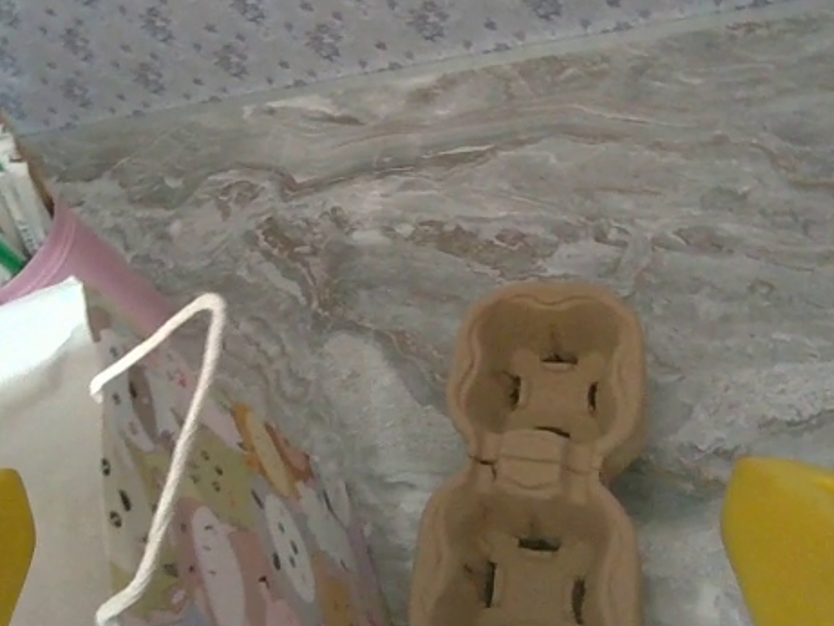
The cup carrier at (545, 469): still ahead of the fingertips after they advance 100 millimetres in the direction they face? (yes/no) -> yes
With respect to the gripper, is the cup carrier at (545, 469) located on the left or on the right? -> right
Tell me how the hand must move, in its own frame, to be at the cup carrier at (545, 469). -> 89 millimetres right / 191 millimetres down / 202 millimetres forward
